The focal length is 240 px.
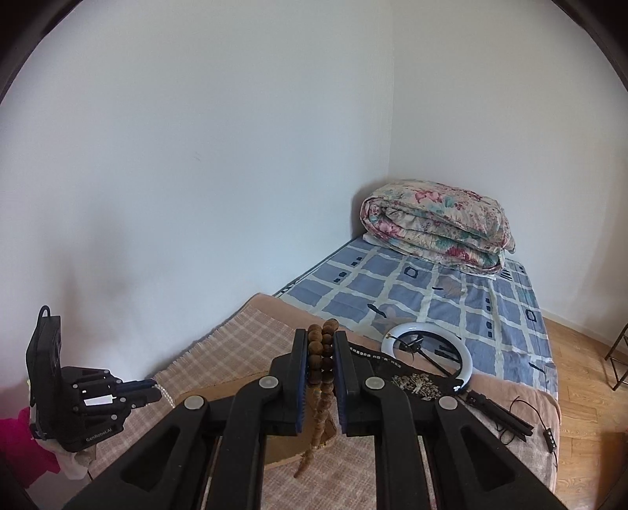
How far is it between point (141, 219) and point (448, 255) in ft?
3.685

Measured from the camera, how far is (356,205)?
3.821ft

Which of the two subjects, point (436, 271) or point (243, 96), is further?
point (436, 271)

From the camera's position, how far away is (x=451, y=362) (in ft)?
1.759

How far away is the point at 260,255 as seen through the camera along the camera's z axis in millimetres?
692

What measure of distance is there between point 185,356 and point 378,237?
96.1 cm

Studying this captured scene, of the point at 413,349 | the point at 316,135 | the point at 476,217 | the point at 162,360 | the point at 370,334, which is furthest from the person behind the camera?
the point at 476,217

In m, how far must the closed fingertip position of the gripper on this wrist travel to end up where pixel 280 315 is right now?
0.556

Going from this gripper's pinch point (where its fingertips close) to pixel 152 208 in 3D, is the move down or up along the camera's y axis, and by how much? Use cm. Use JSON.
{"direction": "up", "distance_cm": 15.8}

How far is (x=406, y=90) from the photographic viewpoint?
43.31 inches

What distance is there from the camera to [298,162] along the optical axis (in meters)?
0.693

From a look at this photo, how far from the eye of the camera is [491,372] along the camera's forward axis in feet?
1.621

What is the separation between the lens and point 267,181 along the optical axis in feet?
2.013

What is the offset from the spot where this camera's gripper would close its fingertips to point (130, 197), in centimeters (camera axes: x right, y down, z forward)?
(-33.4, -17.1, 19.3)

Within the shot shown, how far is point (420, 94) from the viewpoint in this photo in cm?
106.5

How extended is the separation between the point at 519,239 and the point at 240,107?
5.220 feet

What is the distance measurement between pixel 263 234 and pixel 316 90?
508 mm

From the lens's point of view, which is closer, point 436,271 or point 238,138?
point 238,138

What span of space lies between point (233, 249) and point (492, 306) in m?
0.937

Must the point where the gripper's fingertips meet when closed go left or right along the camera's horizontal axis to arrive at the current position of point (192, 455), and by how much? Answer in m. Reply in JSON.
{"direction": "left", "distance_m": 0.036}

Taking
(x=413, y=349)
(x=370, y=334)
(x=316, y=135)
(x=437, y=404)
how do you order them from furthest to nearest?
(x=316, y=135), (x=370, y=334), (x=413, y=349), (x=437, y=404)

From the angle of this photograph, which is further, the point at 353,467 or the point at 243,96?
the point at 243,96

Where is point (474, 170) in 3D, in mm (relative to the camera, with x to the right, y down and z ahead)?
(939, -607, 1110)

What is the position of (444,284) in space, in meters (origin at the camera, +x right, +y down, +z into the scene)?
(0.521, 0.048, 0.886)

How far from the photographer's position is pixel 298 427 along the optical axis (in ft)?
0.220

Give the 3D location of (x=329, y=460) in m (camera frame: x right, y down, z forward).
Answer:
(0.024, 0.333, 0.333)

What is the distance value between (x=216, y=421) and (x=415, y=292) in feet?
2.822
